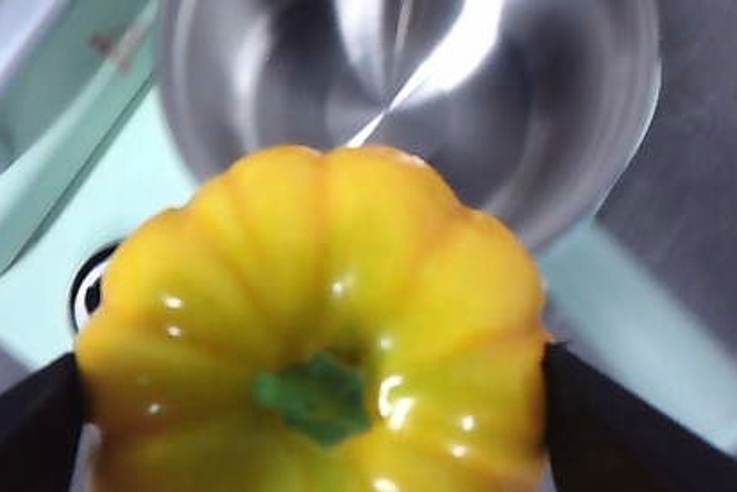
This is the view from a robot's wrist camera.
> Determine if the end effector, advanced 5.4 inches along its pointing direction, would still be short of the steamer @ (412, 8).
yes
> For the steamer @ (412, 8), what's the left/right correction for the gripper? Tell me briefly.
My estimate is 1.6 inches to the right.
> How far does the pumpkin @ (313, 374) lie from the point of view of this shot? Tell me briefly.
That's 4.2 inches.
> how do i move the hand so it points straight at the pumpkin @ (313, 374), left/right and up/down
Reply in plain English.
0.0 inches to the left and 0.4 inches up in the gripper frame.
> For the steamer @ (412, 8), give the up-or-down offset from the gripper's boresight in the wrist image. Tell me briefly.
Move 0.8 inches up.
